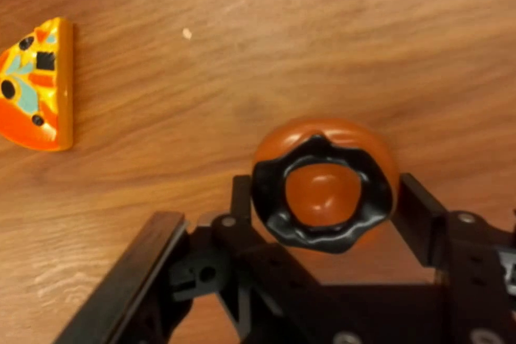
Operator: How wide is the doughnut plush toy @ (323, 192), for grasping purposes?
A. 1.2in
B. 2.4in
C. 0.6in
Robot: B
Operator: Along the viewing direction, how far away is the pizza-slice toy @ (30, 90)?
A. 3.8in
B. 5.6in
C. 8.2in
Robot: C
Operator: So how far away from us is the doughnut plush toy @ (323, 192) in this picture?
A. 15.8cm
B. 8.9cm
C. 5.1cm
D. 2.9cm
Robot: A
